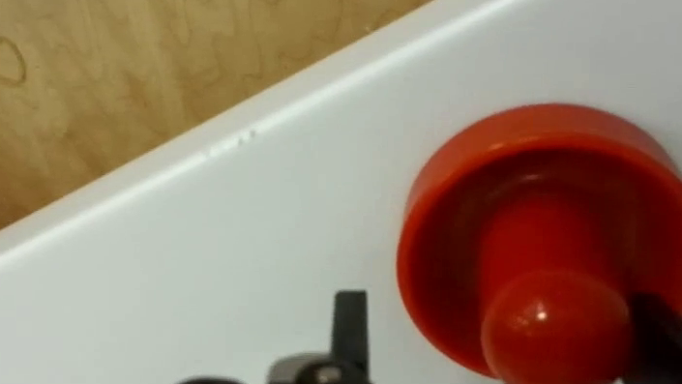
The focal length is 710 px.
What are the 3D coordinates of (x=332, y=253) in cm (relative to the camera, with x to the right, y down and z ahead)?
(-0.2, 1.6, 18.3)

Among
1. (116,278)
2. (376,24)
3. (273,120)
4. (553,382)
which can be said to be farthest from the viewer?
(376,24)

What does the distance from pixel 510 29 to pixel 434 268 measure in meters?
0.057

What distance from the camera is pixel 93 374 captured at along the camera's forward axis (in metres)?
0.218

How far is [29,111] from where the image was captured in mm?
360

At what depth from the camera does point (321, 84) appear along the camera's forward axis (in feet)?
0.548

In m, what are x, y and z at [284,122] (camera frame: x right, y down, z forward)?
(-0.013, -0.016, 0.167)

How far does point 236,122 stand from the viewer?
18.0 centimetres

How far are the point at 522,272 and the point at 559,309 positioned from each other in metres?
0.011

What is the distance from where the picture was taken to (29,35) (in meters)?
0.342

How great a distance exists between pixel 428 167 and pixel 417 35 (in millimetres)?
29

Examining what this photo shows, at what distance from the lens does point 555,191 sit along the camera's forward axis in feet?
0.523

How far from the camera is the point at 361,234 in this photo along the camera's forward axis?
179mm

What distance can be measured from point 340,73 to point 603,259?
7.2 cm

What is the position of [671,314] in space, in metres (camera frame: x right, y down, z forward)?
(0.069, 0.025, 0.144)

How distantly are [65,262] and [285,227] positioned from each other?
0.210 ft

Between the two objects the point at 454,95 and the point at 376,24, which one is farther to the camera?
the point at 376,24

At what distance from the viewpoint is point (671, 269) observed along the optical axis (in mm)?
162

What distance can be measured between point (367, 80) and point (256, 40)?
18.1 centimetres

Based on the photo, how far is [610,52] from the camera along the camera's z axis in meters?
0.150

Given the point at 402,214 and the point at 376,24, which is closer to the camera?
the point at 402,214

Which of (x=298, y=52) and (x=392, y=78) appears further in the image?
(x=298, y=52)

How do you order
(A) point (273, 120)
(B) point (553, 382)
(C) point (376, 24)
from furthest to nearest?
(C) point (376, 24) > (A) point (273, 120) > (B) point (553, 382)
